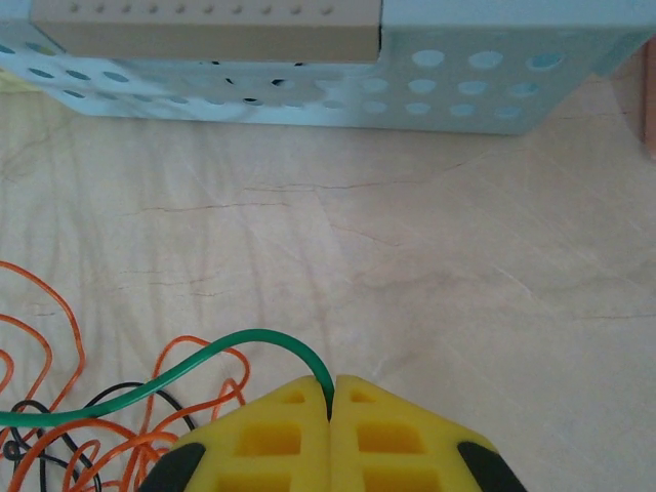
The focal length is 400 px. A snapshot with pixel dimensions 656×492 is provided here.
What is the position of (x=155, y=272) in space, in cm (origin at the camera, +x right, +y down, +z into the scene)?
(-7.0, 1.0, 16.7)

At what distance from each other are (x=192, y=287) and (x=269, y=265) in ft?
0.109

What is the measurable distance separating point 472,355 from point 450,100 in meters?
0.089

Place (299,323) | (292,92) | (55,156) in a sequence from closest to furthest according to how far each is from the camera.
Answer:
1. (292,92)
2. (299,323)
3. (55,156)

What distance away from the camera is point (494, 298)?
0.482ft

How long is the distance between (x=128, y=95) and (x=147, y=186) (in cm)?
3.9

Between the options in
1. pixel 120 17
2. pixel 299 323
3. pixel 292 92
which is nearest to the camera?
pixel 120 17

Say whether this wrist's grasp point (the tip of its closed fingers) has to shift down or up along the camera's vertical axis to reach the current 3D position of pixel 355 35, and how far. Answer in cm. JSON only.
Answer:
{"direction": "up", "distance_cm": 7.9}

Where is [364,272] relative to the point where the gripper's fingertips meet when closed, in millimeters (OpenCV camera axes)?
(14, -26, 62)

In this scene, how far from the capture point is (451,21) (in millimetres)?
78

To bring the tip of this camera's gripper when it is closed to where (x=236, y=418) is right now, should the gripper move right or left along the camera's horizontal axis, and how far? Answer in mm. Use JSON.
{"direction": "left", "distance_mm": 17}

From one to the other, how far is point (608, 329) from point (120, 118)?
0.214 m

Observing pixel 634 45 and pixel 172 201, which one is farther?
pixel 172 201

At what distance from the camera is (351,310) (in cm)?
15.3

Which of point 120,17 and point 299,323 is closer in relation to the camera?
point 120,17

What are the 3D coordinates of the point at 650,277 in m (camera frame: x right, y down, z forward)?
(0.115, 0.011, 0.141)

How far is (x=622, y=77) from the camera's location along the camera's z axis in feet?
0.499

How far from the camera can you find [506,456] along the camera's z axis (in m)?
0.138

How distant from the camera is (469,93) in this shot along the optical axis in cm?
12.3

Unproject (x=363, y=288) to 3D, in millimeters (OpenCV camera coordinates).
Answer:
(15, 16, 154)

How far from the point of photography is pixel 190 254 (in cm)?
16.6

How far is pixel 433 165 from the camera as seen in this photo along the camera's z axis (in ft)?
0.516

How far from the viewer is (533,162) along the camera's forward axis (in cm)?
15.2

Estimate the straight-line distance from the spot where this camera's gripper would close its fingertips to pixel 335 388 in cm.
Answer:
1.2

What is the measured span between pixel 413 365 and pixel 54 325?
14.9cm

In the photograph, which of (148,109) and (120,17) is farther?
(148,109)

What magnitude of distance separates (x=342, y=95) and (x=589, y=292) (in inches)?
4.38
